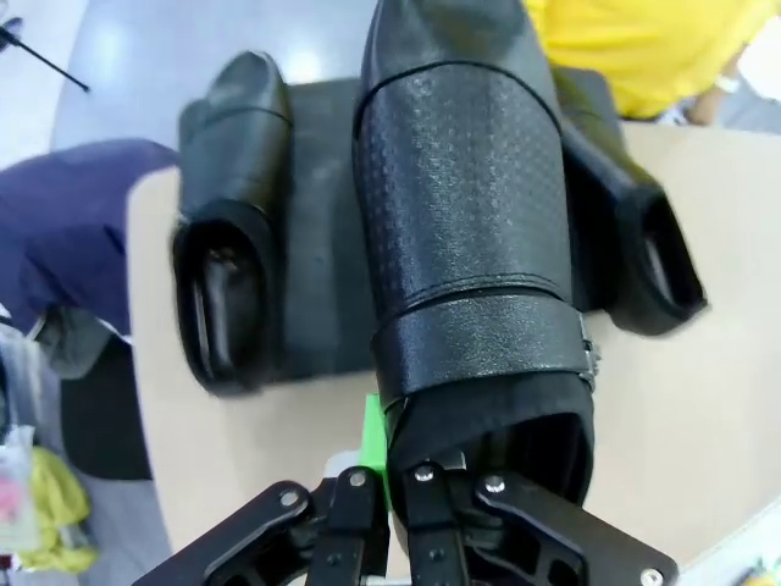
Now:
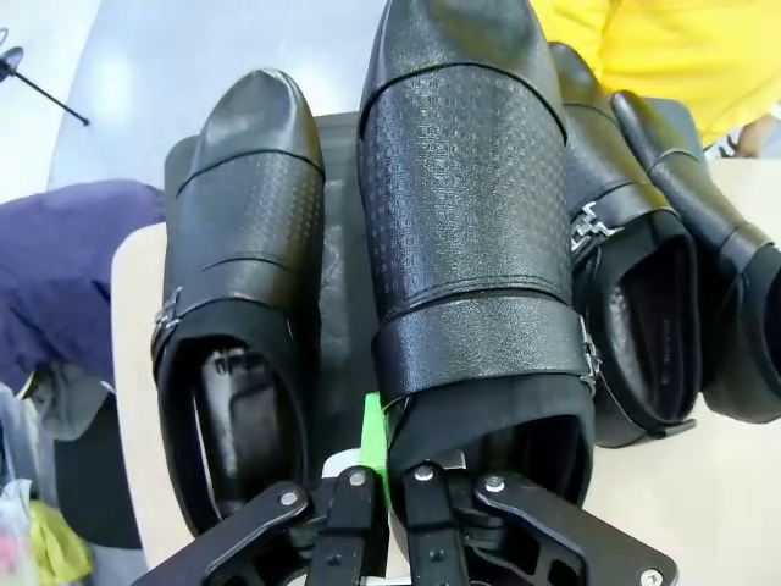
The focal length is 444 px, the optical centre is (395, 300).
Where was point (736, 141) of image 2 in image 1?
[691, 112]
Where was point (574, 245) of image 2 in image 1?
hidden
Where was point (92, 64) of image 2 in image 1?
[91, 33]
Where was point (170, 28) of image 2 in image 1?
out of view
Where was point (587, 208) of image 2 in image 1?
hidden
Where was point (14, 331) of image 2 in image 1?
[27, 275]
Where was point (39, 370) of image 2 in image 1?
[50, 312]
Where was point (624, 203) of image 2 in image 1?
hidden
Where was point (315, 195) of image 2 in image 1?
[289, 140]
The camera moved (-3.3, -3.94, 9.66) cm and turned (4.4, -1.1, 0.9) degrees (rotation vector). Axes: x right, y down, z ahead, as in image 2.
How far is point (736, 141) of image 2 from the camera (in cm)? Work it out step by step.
Match in image 1: (691, 112)
Lens distortion: too large to triangulate
Depth by eye ~ 57.6 cm
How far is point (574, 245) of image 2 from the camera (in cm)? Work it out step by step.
Match in image 1: hidden, so can't triangulate
Depth by eye ~ 21.9 cm
